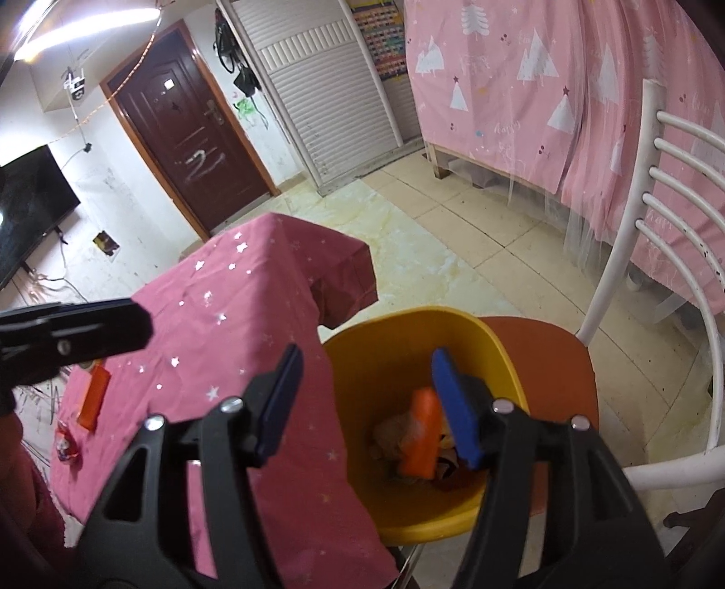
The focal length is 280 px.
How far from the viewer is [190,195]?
2141 millimetres

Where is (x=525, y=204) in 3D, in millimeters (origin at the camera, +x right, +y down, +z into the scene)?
(723, -372, 1088)

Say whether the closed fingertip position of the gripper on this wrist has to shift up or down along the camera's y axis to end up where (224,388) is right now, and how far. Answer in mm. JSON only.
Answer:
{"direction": "down", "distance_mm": 35}

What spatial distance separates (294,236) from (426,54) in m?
1.38

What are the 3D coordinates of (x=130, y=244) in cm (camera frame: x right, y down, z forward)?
(-184.2, -32.0, 157.3)

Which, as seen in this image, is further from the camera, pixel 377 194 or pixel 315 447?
pixel 377 194

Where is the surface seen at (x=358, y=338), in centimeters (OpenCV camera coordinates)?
(-1.0, 5.8, 30.6)

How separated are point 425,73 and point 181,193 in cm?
226.7

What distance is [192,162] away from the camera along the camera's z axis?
1981mm

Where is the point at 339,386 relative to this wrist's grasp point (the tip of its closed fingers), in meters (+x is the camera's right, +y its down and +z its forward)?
(-0.035, 0.088, 0.198)

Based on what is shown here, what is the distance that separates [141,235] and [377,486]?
8.264 feet

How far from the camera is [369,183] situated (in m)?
1.94

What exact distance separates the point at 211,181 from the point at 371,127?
152.1 centimetres

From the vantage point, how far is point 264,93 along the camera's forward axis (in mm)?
1427

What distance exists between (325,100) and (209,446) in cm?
205.5

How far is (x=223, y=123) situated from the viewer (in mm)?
1903

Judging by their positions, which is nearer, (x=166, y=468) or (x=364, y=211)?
(x=166, y=468)

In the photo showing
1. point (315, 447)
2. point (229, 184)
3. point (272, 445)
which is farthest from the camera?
point (229, 184)

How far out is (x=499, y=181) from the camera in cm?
128.7

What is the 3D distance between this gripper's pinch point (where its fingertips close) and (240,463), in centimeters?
8.1

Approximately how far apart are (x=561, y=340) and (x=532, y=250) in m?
0.82

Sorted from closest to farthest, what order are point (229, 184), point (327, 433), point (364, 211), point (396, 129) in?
point (327, 433) → point (364, 211) → point (396, 129) → point (229, 184)

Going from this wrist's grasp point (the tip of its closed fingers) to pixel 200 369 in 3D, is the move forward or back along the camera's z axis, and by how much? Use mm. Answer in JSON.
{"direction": "forward", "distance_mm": 55}

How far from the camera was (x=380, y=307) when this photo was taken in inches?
46.07

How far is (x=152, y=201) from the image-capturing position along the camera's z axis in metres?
1.95

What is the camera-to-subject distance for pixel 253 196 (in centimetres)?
243.8
